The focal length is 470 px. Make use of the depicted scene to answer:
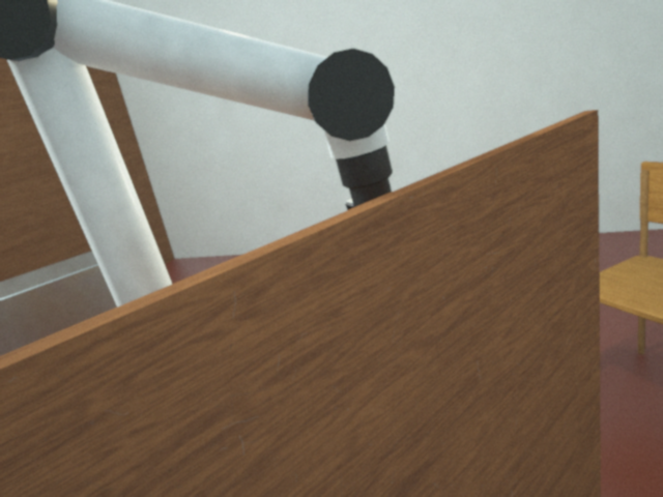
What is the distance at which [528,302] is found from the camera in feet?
2.140

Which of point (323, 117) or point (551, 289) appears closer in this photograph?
point (323, 117)

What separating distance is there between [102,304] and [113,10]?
1.561 metres

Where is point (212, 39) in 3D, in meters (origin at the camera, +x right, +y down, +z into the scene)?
(-0.138, -0.243, 0.543)

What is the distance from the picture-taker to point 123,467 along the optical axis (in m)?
0.301

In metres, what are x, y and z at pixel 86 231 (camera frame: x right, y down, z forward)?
(-0.320, -0.022, 0.609)

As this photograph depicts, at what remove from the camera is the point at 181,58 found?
0.540 meters

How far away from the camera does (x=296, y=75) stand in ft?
1.810

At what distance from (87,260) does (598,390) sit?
184.1 centimetres

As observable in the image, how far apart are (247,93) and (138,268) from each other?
0.894 feet

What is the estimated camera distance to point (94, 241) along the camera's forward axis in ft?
1.993

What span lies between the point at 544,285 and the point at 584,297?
6.43 inches

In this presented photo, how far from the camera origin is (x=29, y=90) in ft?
1.792

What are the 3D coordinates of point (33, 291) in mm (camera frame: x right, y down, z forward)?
(-1083, 156, 1694)

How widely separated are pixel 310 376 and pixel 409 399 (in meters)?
0.150

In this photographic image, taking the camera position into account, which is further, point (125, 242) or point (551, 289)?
point (551, 289)

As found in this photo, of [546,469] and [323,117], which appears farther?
[546,469]

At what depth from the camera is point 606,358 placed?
2.061 metres

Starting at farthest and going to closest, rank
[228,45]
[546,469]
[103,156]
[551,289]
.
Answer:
[546,469] → [551,289] → [103,156] → [228,45]

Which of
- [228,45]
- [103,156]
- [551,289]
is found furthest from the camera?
[551,289]

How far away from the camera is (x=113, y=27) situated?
528 mm

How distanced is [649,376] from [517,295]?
1717 millimetres

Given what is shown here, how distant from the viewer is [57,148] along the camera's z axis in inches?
22.34
